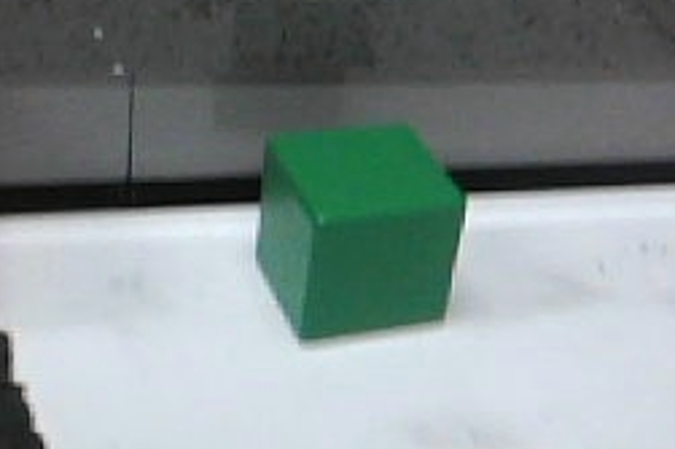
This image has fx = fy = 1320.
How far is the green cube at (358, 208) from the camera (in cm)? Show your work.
True span: about 6.2 cm
Opposite edges: (353, 131), (368, 329)
Span in pixels = sqrt((368 - 353)^2 + (329 - 131)^2) = 199 px
Distance = focal length * true span / span in pixels = 1320 * 6.2 / 199 = 41.1 cm
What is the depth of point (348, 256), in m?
0.388
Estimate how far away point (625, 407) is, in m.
0.398
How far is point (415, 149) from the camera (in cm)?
41.5
